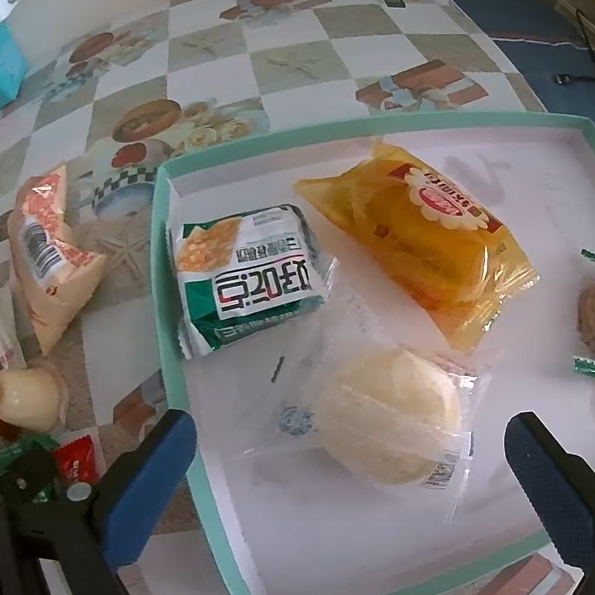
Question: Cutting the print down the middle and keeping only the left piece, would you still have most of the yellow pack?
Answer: No.

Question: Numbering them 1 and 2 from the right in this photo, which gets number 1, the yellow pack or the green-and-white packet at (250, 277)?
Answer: The yellow pack.

